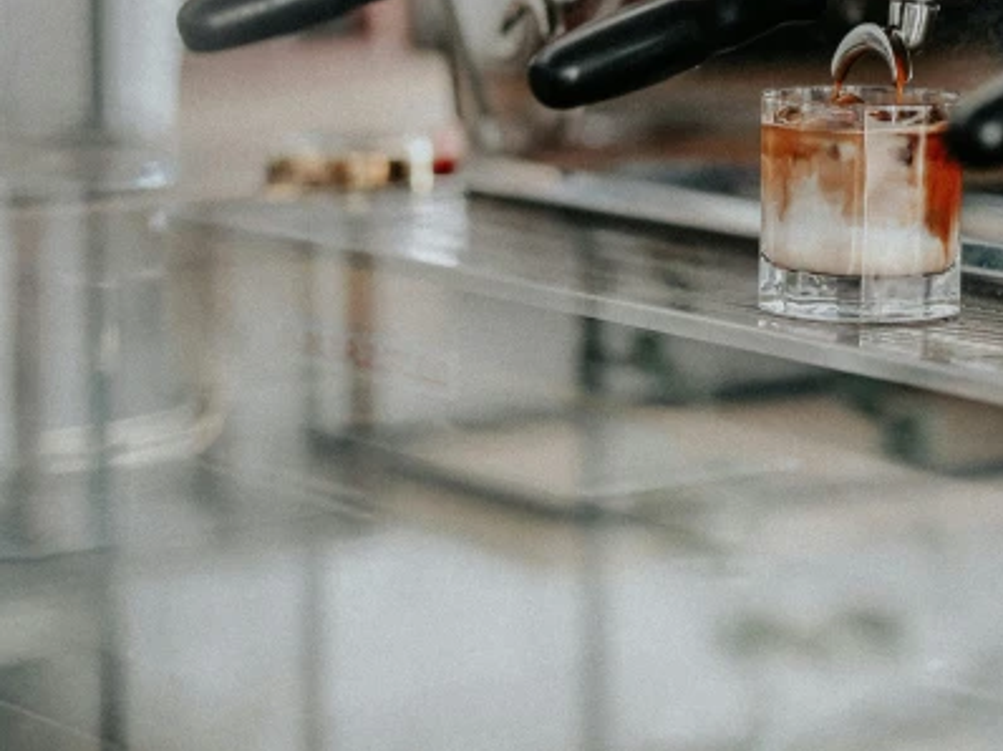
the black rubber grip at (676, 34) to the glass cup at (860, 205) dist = 0.3 feet
